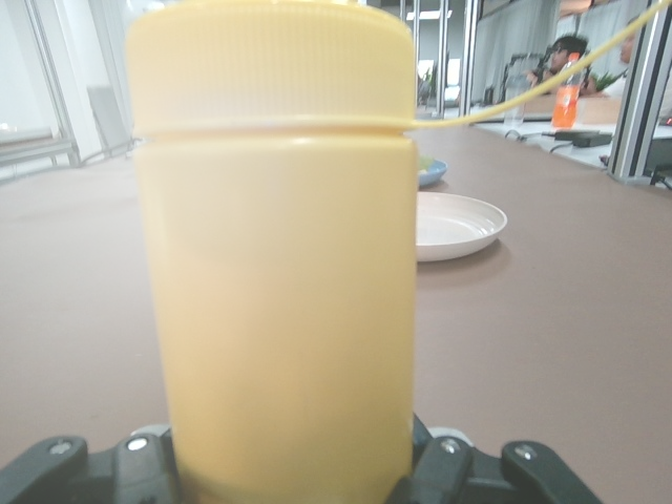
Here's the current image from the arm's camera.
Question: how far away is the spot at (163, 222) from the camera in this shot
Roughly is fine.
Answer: 3in

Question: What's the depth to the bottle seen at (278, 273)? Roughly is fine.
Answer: 3in

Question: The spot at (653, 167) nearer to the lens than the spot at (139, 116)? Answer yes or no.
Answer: no

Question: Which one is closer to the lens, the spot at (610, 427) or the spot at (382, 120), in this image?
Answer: the spot at (382, 120)

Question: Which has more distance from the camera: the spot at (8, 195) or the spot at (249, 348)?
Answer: the spot at (8, 195)

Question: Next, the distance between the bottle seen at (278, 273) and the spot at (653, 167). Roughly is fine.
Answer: 33in

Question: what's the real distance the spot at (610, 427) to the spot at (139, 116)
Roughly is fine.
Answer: 9in

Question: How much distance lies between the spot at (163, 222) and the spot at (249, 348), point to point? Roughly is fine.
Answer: 1in

